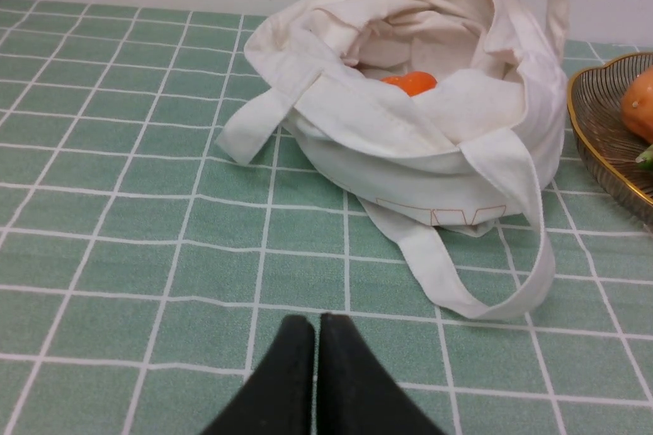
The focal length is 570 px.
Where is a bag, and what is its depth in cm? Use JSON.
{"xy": [442, 155], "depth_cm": 26.9}
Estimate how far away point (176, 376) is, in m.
0.256
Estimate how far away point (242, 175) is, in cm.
36.1
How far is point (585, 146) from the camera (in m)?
0.353
